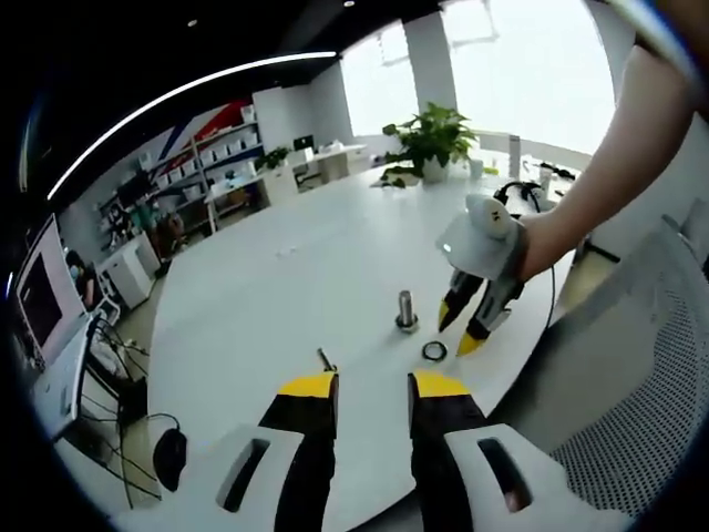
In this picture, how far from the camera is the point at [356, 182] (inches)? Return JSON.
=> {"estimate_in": 45.9}
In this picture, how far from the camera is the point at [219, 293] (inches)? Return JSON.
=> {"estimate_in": 20.2}
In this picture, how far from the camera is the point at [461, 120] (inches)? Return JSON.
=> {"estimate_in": 30.4}
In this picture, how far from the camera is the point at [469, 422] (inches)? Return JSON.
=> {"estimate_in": 2.5}
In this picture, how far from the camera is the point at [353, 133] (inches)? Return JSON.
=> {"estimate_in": 151.4}
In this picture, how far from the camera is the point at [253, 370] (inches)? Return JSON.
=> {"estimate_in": 12.4}
